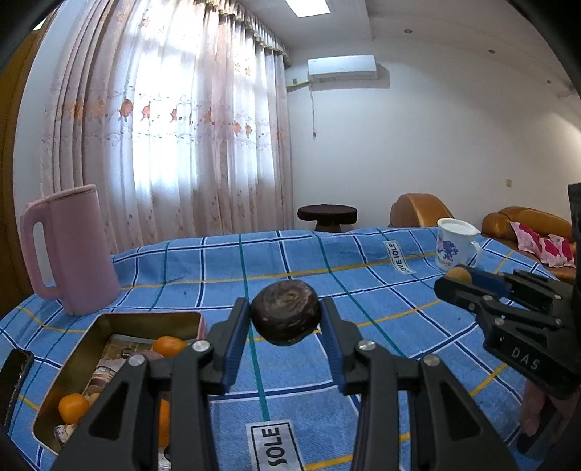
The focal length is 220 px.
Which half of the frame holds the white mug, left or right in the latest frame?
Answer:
Right
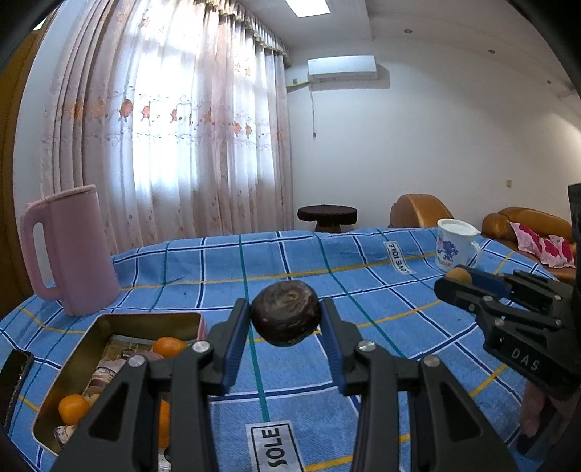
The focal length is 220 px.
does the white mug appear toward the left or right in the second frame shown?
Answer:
Right
